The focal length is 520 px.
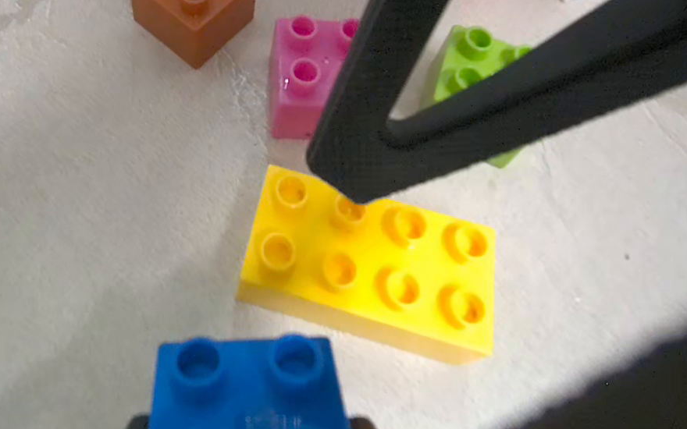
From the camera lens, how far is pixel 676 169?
19.0cm

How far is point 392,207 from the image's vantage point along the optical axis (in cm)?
13.5

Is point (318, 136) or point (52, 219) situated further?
point (52, 219)

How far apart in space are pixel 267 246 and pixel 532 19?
0.450ft

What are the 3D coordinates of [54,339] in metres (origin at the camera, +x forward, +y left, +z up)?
(0.124, 0.072, -0.029)

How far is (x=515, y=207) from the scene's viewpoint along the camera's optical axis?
0.170 m

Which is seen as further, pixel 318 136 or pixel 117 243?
pixel 117 243

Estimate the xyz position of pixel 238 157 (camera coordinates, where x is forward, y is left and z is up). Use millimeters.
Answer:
(153, 32, 16)

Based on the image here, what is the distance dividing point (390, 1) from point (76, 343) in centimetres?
10.8

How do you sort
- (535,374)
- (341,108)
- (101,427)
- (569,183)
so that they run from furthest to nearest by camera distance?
(569,183), (535,374), (101,427), (341,108)

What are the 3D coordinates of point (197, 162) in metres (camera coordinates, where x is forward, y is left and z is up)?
(0.150, 0.044, 0.015)

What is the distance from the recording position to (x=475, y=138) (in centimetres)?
8.8

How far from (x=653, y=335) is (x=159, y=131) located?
14.9 cm

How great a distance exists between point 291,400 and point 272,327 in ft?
0.195

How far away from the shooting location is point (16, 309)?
0.125 meters

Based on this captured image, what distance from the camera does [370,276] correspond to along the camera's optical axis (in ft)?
0.428

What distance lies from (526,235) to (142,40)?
0.433ft

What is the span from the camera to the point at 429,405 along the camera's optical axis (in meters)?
0.141

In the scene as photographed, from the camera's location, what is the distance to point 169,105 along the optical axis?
0.154 metres

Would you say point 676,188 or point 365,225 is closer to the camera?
point 365,225

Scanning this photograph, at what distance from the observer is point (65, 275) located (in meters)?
0.130

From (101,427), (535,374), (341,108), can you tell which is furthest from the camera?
(535,374)

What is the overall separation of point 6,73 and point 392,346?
13.7cm
